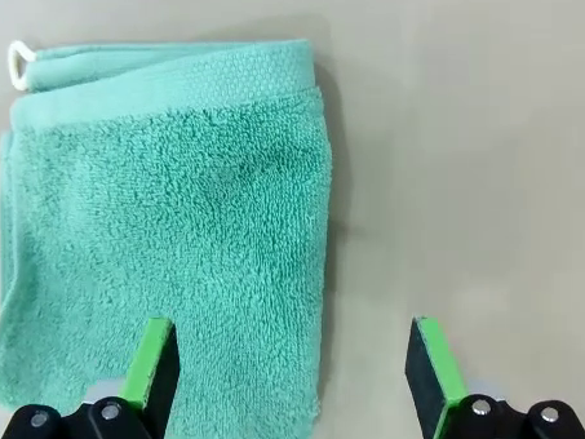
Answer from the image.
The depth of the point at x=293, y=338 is 18.1cm.
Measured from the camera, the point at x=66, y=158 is 20.3cm away.
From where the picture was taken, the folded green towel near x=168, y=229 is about 18.9cm away.
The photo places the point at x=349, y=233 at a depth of 18.9cm.
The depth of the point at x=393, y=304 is 18.8cm.
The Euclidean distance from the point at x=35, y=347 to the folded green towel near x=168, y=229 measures 10.0cm.
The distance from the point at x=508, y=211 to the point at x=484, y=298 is 3.6cm.
